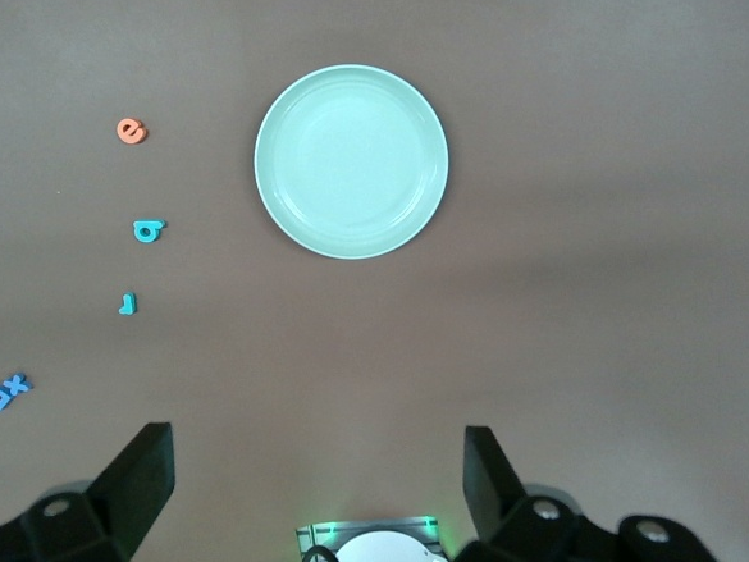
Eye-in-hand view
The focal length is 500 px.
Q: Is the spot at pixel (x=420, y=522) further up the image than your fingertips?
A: no
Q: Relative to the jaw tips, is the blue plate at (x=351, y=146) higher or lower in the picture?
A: higher
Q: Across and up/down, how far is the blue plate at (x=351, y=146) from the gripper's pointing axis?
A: right: 0.009 meters and up: 0.133 meters
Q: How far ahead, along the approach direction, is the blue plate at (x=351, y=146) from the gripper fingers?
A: 0.378 meters
